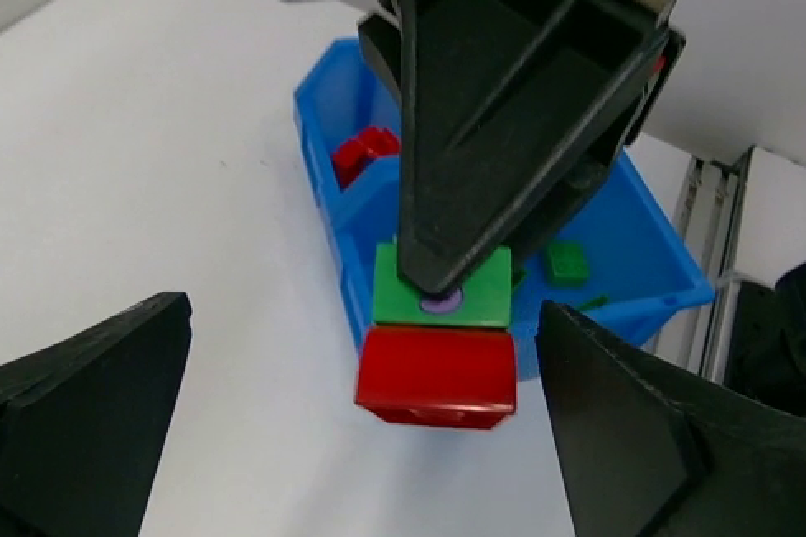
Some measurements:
Input: Comparing closeness to the camera, which of these claims is accurate: the red lego seen at (424, 376) is nearer or the square green plastic brick seen at (567, 269) is nearer? Answer in JSON.
Output: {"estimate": "the red lego is nearer"}
Input: Subtracting the camera distance of the red lego seen at (424, 376) from that of the square green plastic brick seen at (567, 269), is the result positive or negative? Answer in JSON.
Output: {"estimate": "positive"}
Input: The gripper is over the red lego seen at (424, 376) and must go to the square green plastic brick seen at (567, 269). Which way across the image should it move, left or right? Answer in JSON.
Output: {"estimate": "right"}
Input: If someone at the camera is told to take the leftmost of the two, which do they pick, the square green plastic brick seen at (567, 269) or the red lego seen at (424, 376)? Answer in JSON.
Output: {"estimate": "the red lego"}
